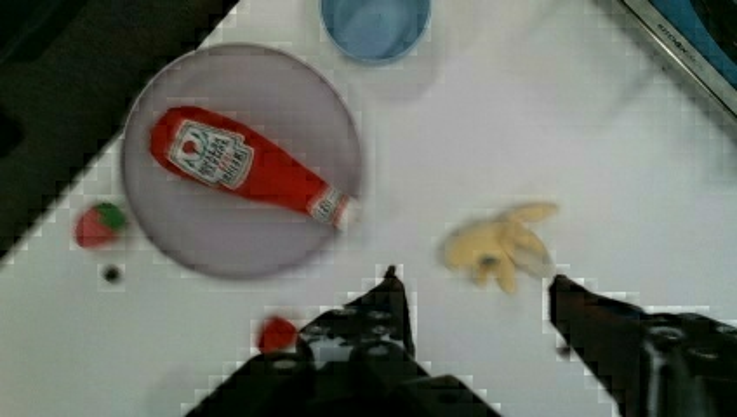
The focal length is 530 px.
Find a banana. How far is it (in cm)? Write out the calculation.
Position in the image: (497, 249)
Endpoints: (492, 216), (515, 281)
Apparent size = sqrt((515 - 492)^2 + (281 - 216)^2) = 69 px
Real size ≈ 7.7 cm
Distance from the camera = focal length * real size / apparent size = 530 * 7.7 / 69 = 59.1 cm
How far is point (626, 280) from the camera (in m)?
0.596
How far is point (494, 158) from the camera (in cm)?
59.6
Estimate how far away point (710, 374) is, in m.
0.103
